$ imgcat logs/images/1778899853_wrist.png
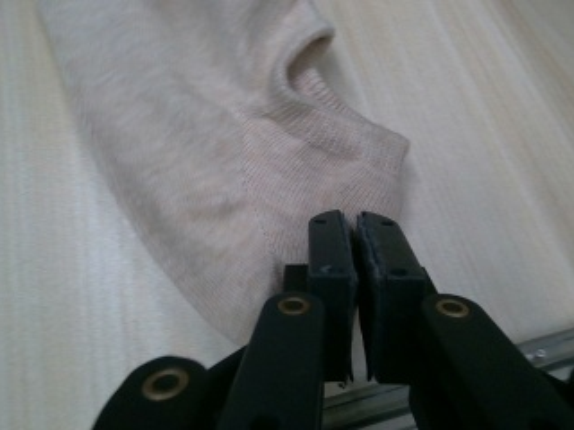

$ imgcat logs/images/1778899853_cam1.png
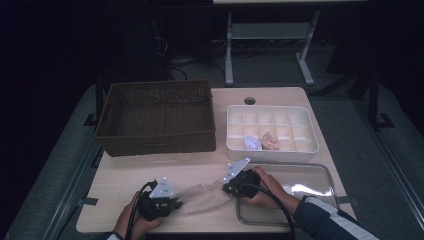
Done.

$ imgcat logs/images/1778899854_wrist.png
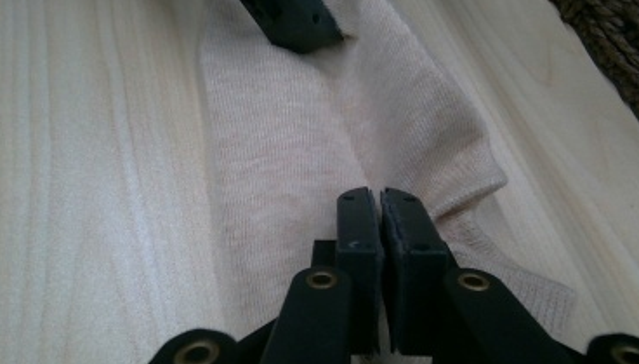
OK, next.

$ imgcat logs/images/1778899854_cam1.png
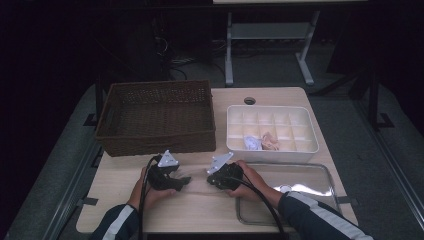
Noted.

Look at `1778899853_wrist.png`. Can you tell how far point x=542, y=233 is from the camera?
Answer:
~0.115 meters.
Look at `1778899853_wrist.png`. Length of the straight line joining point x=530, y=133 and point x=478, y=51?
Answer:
~0.037 meters.
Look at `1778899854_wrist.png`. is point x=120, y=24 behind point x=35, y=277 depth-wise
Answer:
Yes.
